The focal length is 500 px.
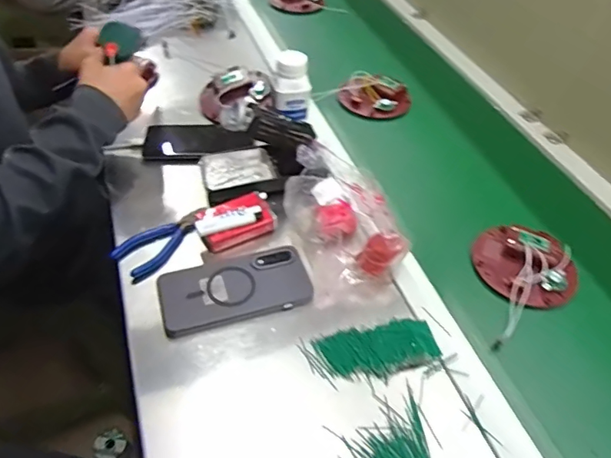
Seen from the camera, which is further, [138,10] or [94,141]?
[138,10]

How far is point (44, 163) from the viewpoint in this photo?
1.906ft

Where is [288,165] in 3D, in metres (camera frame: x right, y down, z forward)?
(-0.023, -0.085, 0.668)

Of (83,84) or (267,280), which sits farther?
(83,84)

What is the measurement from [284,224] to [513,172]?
0.678 m

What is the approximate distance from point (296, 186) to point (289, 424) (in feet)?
0.927

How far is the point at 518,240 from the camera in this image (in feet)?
2.009

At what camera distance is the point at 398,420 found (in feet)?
1.536

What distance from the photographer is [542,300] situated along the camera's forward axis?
57.2 cm

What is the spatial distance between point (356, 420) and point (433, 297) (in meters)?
0.182

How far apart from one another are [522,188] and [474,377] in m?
0.710

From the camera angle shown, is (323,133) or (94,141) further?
(323,133)

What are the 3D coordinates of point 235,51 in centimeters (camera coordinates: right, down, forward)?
(-14.0, -35.5, 99.2)

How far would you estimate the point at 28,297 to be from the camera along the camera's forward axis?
844 millimetres

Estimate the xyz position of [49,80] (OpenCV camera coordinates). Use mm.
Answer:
(-446, -259, 860)

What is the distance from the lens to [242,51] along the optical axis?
0.991 m

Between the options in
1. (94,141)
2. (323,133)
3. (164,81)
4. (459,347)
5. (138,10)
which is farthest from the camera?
(138,10)

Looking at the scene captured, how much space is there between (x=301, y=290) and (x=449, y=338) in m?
0.169

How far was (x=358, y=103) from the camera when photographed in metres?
0.834

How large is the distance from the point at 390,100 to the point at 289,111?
0.218 m

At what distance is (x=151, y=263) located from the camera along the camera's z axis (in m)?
0.574

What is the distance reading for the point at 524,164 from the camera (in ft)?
3.595

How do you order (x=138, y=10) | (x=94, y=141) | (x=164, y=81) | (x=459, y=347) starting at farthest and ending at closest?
(x=138, y=10) → (x=164, y=81) → (x=94, y=141) → (x=459, y=347)
